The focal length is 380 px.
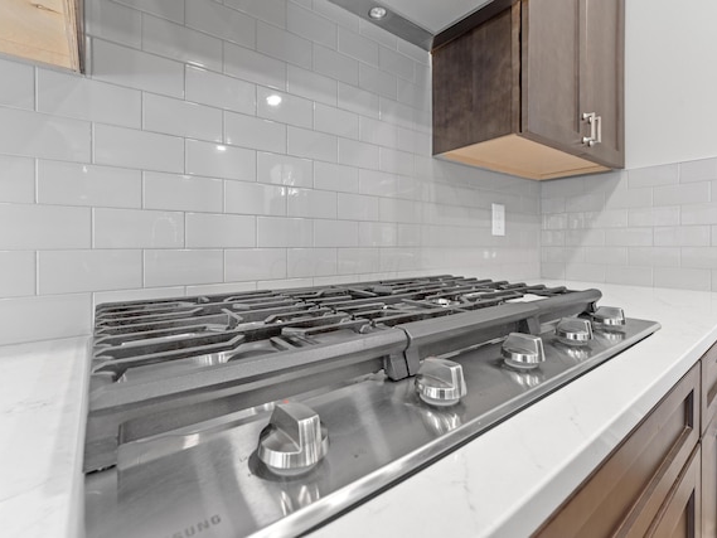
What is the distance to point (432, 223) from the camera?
1.43 m

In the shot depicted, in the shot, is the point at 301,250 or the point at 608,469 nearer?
the point at 608,469

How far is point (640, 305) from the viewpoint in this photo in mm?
1166

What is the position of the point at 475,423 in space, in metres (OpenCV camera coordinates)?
(0.11, 0.15, 0.37)

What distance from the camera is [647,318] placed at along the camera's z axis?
954 mm

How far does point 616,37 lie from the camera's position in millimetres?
1629

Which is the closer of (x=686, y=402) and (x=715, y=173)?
(x=686, y=402)

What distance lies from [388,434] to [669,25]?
208 centimetres

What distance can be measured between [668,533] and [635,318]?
1.55 feet

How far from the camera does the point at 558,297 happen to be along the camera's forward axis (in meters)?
0.80

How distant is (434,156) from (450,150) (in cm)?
7

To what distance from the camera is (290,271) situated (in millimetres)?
1035

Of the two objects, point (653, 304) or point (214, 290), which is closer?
point (214, 290)

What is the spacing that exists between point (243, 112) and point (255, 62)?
0.14m

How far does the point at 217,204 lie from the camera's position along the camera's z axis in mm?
906

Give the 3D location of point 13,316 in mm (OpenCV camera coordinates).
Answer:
(-635, 88, 675)

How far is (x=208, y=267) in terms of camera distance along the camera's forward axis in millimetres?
896

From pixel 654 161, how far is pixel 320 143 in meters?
1.45

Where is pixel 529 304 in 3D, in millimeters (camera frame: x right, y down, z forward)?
(327, 68, 730)

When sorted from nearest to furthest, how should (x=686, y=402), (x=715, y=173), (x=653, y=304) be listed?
(x=686, y=402), (x=653, y=304), (x=715, y=173)

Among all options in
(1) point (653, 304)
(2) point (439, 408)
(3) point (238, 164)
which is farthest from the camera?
(1) point (653, 304)

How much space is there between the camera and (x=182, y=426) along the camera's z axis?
33cm

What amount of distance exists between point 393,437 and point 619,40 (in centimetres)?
204
